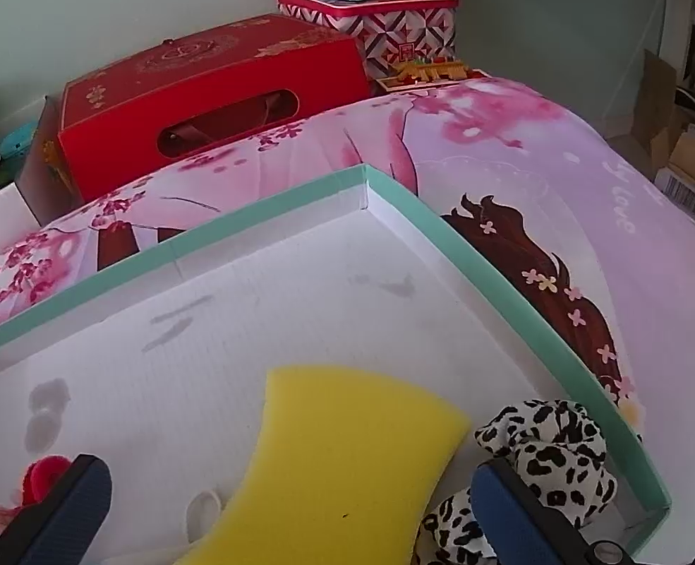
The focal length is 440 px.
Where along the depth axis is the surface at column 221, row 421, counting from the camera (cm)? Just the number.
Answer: 17.4
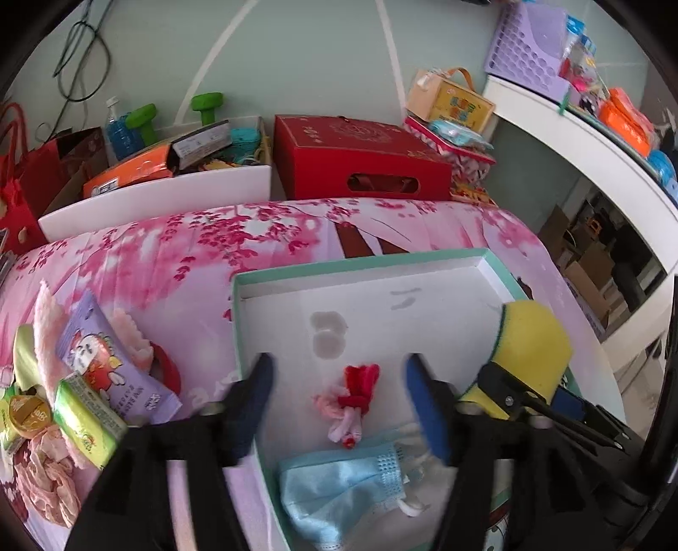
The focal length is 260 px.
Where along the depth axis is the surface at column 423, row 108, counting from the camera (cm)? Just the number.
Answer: 49.9
